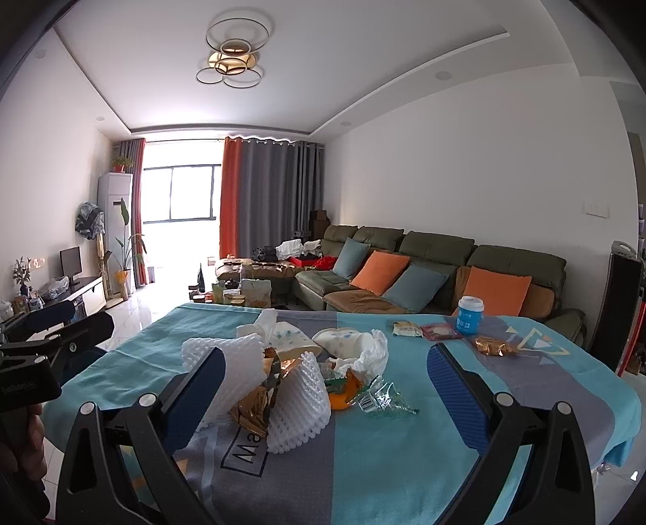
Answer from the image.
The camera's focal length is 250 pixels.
Q: Point 494,379 or point 429,286, farther from camera?
A: Point 429,286.
Q: the camera and point 315,82 more than 1.2 meters apart? Reply YES or NO.
A: YES.
Q: Checking: how far is point 219,481 from point 494,379? No need to be exact.
A: About 0.4 meters.
Q: Which of point 219,481 or point 372,74 is the shorter distance from the camera?
A: Point 219,481.
